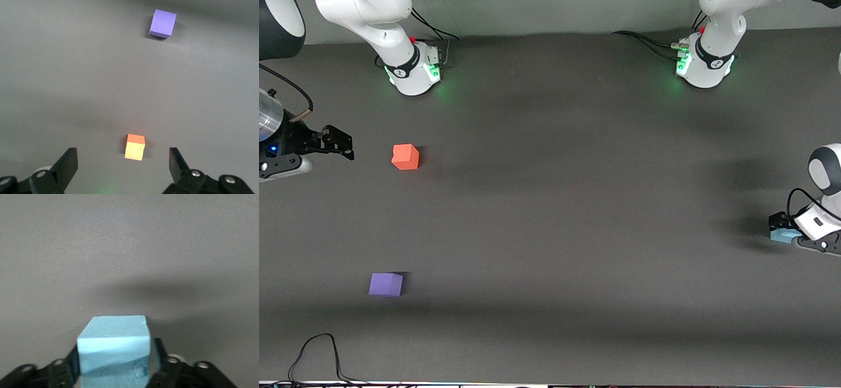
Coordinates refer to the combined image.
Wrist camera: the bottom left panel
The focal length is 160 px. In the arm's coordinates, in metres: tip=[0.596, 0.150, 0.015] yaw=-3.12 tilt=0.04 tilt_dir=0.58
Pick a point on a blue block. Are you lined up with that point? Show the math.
Blue block: pixel (114, 349)
Where the gripper would land: (120, 352)
Gap right in the image ≈ 0.001 m
Gap up in the image ≈ 0.025 m
Image right, in the arm's axes = (cos(yaw), sin(yaw)) = (cos(-3.12), sin(-3.12)) = (-1.000, -0.022)
Image up, in the arm's axes = (-sin(yaw), cos(yaw)) = (0.022, -1.000)
Move = gap right × image right + gap up × image up = 0.001 × (-1.000, -0.022) + 0.025 × (0.022, -1.000) = (0.000, -0.025) m
Goal = tip + move = (0.596, 0.150) + (0.000, -0.025) = (0.596, 0.125) m
Distance to move = √(0.000² + (-0.025)²) = 0.025 m
Lined up (within 0.02 m)? 0.025 ≥ 0.02, so no
